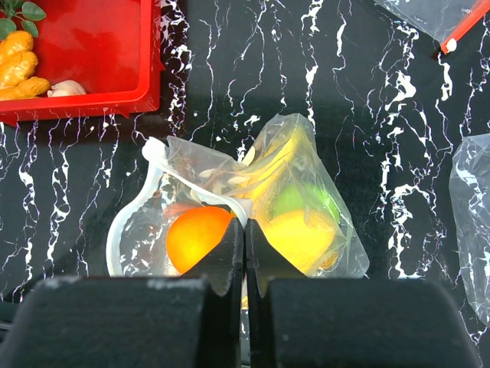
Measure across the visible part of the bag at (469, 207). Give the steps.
Actual size ≈ 20.1 cm
Edges: (469, 136), (469, 303)
Apparent size = 303 − 136 = 167 px
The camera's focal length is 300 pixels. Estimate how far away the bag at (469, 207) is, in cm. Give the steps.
Depth = focal length × actual size ÷ apparent size = 300 × 20.1 ÷ 167 = 36.1 cm
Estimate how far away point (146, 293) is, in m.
0.034
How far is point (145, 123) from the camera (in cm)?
42.7
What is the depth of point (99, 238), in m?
0.414
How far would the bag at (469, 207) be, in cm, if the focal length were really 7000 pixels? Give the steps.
Depth = focal length × actual size ÷ apparent size = 7000 × 20.1 ÷ 167 = 842.5 cm
